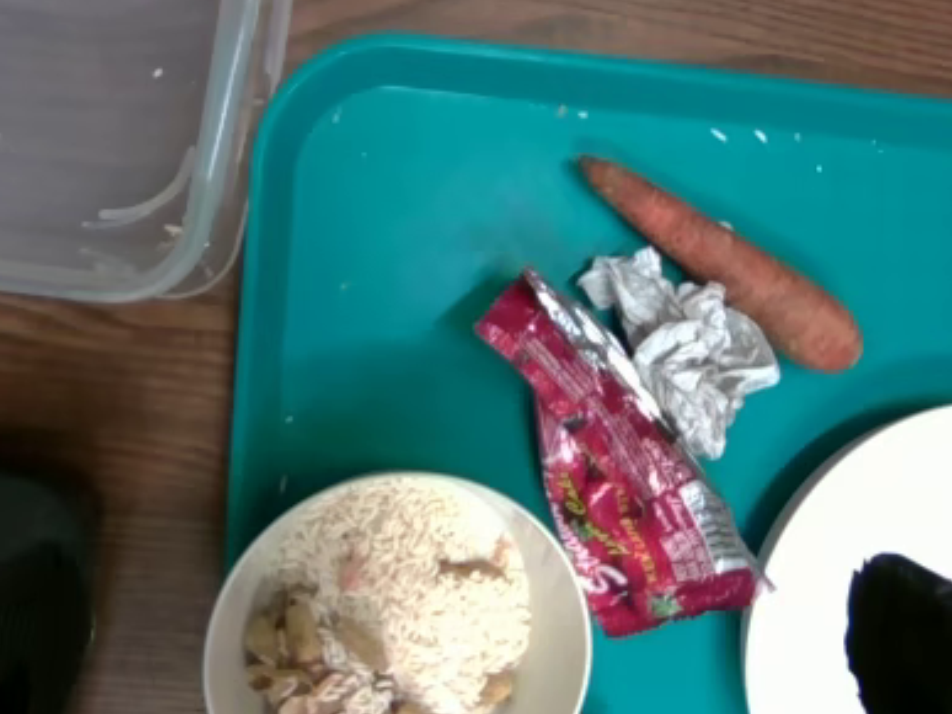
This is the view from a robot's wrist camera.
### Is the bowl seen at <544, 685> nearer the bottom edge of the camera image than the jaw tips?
yes

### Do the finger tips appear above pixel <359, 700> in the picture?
yes

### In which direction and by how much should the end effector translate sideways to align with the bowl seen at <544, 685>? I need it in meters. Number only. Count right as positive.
0.025

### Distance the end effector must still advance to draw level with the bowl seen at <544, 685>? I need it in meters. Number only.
0.114

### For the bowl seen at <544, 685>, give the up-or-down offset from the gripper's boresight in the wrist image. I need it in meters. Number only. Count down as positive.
0.161

